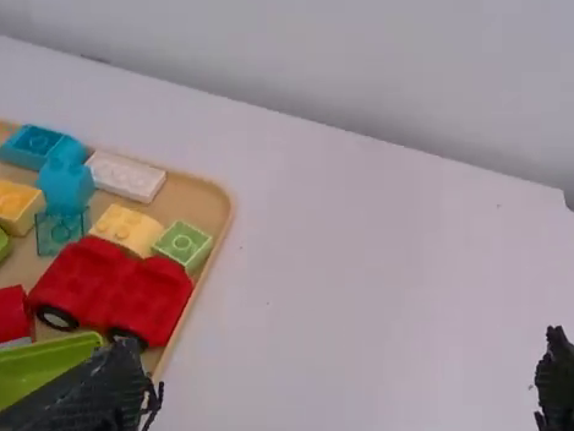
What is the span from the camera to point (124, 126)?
472 millimetres

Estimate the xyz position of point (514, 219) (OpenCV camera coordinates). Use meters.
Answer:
(0.228, 0.005, 0.457)

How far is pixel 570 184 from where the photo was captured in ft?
1.674

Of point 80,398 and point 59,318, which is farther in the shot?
point 59,318

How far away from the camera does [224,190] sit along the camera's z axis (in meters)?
0.423

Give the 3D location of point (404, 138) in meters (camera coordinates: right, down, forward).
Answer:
(0.133, -0.087, 0.529)

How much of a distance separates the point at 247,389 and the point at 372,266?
5.65 inches

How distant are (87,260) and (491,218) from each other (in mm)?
357

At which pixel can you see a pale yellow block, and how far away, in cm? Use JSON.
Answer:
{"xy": [126, 227], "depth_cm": 37.4}

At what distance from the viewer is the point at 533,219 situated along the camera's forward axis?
46.1 cm

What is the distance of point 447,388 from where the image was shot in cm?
34.1

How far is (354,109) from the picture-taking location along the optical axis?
0.520 m

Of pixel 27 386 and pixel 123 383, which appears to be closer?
pixel 123 383

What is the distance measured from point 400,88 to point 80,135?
1.037 ft

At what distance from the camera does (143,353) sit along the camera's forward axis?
0.328 meters

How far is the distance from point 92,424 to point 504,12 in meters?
0.449

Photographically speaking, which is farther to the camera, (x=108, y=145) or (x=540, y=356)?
(x=108, y=145)

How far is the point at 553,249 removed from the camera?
1.440ft
